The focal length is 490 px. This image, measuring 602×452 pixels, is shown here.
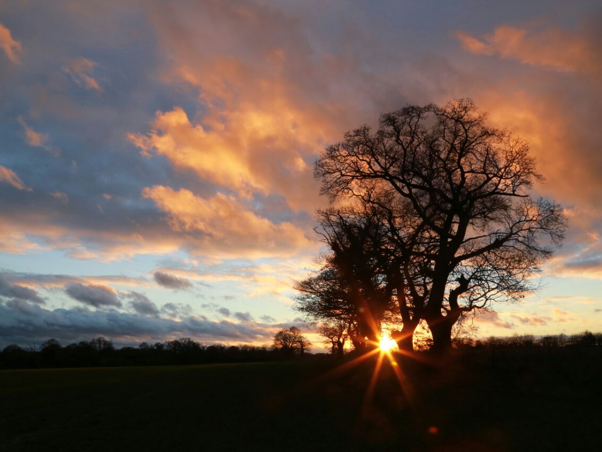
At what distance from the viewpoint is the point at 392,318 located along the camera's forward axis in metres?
32.8

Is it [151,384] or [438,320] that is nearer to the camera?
[438,320]

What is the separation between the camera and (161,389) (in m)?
30.7

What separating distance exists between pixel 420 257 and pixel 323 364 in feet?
48.8

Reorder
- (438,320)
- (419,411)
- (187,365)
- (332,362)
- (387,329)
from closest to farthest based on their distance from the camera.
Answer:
1. (419,411)
2. (438,320)
3. (387,329)
4. (332,362)
5. (187,365)

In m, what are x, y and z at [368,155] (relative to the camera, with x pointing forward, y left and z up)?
(25.36, -3.47, 3.62)

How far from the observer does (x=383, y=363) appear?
2804 cm

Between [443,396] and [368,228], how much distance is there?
31.0 ft

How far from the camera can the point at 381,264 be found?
85.9ft

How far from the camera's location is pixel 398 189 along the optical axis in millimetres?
25019

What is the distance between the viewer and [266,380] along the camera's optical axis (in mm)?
29983

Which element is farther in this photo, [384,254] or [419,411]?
[384,254]

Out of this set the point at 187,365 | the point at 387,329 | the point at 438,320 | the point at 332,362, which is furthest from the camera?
the point at 187,365

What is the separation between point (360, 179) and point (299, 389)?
11.3 meters

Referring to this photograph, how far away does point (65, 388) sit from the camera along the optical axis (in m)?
34.8

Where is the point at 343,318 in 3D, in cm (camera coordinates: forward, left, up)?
(3161, -276, -590)

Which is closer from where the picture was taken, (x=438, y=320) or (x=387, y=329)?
(x=438, y=320)

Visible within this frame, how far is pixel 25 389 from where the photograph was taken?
3547cm

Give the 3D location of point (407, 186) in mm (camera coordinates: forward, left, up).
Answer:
(24761, -5388, 1972)

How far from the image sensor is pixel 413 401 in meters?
20.6

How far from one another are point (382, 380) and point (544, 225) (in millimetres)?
10774

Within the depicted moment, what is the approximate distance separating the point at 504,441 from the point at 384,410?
575 cm

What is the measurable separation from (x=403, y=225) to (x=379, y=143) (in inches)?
182
